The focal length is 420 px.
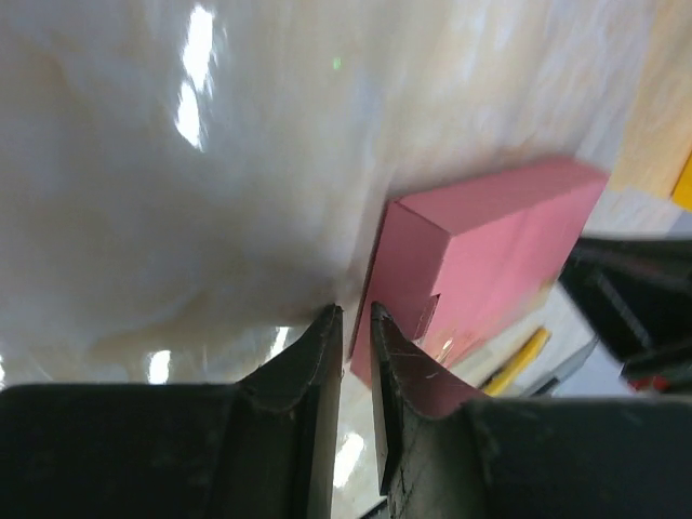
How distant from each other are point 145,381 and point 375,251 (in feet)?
0.264

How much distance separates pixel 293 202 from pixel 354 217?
25mm

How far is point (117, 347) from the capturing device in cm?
9.8

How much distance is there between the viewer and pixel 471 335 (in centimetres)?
18.1

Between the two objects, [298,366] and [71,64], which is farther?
[298,366]

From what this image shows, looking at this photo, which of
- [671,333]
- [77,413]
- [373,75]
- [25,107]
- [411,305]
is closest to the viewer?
[77,413]

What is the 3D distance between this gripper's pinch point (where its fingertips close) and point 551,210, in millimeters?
87

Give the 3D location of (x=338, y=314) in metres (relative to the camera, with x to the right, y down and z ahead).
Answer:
(-0.004, 0.017, 0.134)

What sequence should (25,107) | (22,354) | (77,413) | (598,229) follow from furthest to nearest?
(598,229) → (22,354) → (25,107) → (77,413)

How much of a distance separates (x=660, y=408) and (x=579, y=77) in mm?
185

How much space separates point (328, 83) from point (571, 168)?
0.147 m

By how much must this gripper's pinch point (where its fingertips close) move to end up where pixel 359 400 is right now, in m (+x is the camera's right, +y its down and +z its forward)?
(0.003, 0.050, 0.059)

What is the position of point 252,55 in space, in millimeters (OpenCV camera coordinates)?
(-19, -40, 82)

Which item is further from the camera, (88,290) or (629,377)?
(629,377)

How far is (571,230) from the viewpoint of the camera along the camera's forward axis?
0.200m

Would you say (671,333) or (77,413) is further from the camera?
(671,333)

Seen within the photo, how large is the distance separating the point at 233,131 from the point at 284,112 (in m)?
0.013

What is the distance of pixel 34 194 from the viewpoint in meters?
0.070

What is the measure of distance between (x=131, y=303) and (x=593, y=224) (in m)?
0.331

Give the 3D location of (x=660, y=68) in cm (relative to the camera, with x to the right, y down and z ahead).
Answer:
(17.4, -10.8, 23.6)

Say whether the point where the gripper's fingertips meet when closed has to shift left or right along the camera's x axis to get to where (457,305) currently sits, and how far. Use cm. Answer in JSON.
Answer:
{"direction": "right", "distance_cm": 3.7}

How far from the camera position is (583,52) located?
0.168 metres

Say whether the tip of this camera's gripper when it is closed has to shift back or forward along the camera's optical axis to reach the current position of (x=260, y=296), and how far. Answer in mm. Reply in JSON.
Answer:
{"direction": "back", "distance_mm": 29}

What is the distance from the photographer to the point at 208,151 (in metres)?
0.087

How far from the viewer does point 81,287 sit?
3.32 inches

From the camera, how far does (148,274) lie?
0.093 m

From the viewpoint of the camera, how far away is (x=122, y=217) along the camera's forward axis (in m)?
0.082
